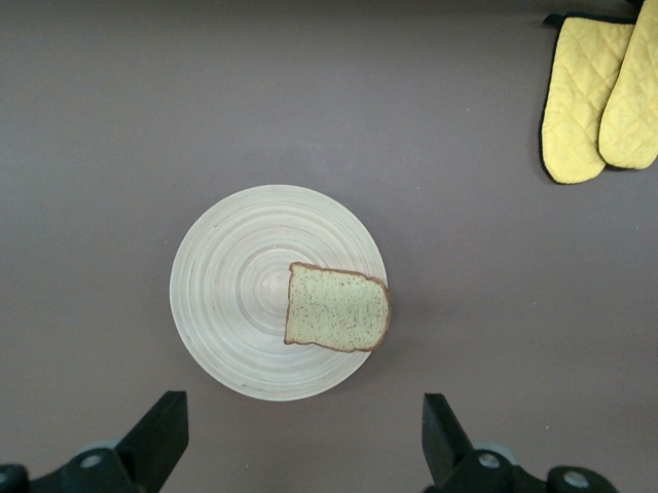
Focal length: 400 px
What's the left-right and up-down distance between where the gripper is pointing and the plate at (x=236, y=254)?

Left: 4.9 inches / up: 0.9 inches

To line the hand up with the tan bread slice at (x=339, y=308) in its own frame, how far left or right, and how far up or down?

Right: 0.8 inches / down: 1.9 inches

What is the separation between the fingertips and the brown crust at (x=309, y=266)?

Approx. 15.4 inches

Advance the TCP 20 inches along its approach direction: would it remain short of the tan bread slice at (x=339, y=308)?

No

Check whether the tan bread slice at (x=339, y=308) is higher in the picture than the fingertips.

Yes

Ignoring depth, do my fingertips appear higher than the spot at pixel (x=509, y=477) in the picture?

Yes

